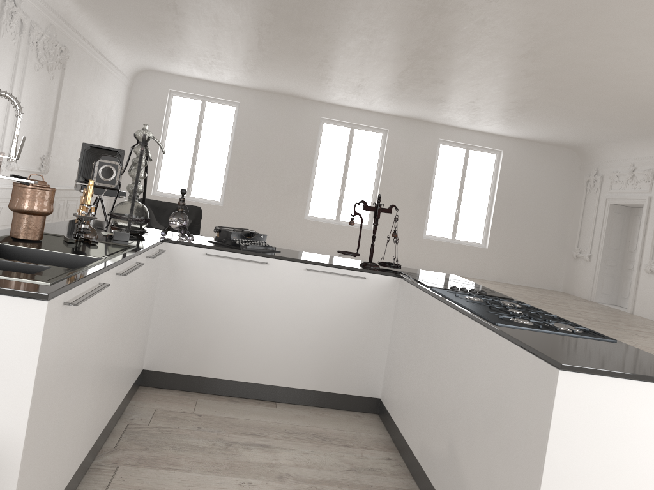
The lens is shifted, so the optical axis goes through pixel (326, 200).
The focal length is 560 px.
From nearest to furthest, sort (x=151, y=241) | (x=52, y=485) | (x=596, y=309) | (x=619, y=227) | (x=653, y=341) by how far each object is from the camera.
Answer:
1. (x=52, y=485)
2. (x=151, y=241)
3. (x=653, y=341)
4. (x=596, y=309)
5. (x=619, y=227)

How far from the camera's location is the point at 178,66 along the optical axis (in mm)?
12718

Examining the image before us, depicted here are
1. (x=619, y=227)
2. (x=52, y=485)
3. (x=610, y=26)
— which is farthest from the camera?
(x=619, y=227)

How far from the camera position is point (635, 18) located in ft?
20.3

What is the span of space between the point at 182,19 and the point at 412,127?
7.24 metres

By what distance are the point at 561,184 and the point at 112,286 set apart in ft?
48.4

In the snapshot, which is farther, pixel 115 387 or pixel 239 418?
pixel 239 418

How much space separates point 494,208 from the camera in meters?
14.9

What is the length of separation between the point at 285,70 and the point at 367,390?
29.0 feet

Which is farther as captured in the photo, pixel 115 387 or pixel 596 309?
pixel 596 309

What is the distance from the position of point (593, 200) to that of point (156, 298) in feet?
44.4

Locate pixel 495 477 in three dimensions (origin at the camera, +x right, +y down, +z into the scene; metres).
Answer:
(0.58, 0.95, 1.93)

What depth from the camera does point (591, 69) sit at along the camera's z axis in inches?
323

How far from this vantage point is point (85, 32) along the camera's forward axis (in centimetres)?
985

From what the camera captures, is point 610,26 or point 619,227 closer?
point 610,26

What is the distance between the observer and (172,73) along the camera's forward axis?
13.7m

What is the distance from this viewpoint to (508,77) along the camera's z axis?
30.5 feet

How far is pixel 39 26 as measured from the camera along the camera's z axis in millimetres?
7968

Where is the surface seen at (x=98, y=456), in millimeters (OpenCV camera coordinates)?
(-993, 1114, 2448)

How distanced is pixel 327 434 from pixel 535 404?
1.61m

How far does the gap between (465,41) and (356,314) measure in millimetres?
5523

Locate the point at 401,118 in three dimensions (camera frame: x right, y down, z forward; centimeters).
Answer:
(192, -210, 1455)

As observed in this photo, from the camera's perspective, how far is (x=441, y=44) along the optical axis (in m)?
8.17
